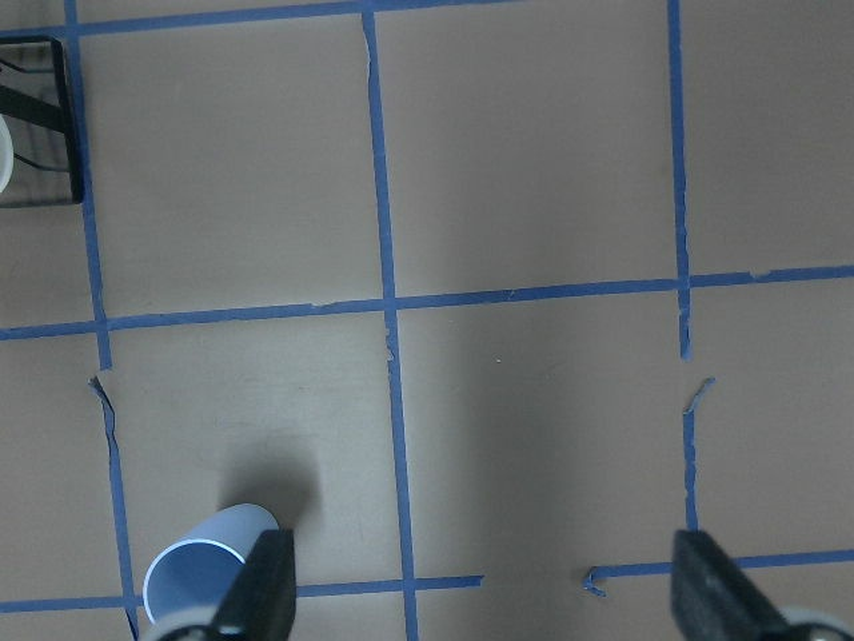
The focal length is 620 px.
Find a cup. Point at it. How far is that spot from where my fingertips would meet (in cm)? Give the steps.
Where the fingertips would meet: at (478, 544), depth ≈ 16.0 cm
Cup: at (191, 574), depth ≈ 47.1 cm
Ahead = object depth - fingertip depth = 47.1 - 16.0 = 31.1 cm
Right of the fingertips ≈ -19.6 cm
Down from the fingertips ≈ 13.7 cm
Distance = √(ahead² + right² + down²) = √(31.1² + (-19.6)² + 13.7²) = 39.2 cm
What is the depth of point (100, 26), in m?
0.496
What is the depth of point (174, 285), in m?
0.511
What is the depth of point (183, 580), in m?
0.462
